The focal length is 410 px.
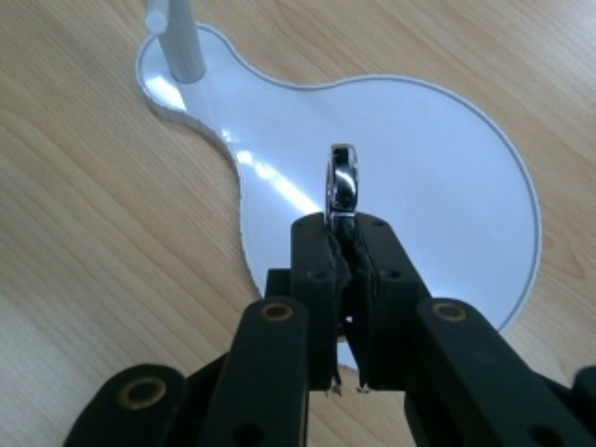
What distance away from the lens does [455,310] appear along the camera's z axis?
0.07m

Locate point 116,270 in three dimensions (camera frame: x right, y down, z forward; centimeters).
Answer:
(-9.8, 2.6, 22.0)

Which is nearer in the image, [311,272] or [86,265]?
[311,272]

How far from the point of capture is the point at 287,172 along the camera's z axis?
8.86 inches

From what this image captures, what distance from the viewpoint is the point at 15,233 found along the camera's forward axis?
22.0cm

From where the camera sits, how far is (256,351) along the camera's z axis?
0.06 m

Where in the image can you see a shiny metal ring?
(341, 183)

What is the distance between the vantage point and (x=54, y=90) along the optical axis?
9.41 inches

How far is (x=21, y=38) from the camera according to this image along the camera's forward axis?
0.803 feet

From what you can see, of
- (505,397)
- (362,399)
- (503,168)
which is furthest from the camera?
(503,168)

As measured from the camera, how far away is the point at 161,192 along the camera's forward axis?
23.0 centimetres

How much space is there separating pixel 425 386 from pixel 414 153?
0.18m

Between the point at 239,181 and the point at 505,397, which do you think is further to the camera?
the point at 239,181

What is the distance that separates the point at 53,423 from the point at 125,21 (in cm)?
23.2

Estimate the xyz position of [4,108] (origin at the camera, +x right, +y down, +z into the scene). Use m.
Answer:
(-0.170, -0.067, 0.235)

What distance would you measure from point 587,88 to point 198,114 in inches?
9.92

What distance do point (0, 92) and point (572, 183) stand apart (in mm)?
349

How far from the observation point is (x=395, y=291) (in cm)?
7.7
